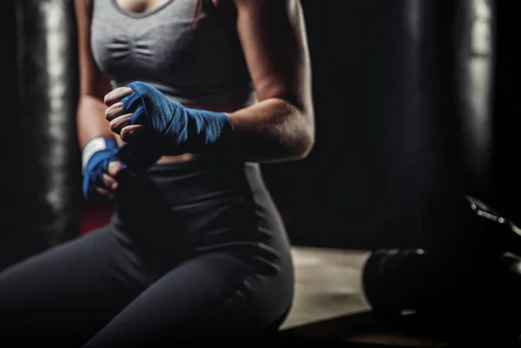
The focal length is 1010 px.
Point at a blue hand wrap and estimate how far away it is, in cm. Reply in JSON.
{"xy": [174, 122], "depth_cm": 158.1}
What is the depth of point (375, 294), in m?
1.880
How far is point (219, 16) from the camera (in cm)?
166.4
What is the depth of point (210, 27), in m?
1.667
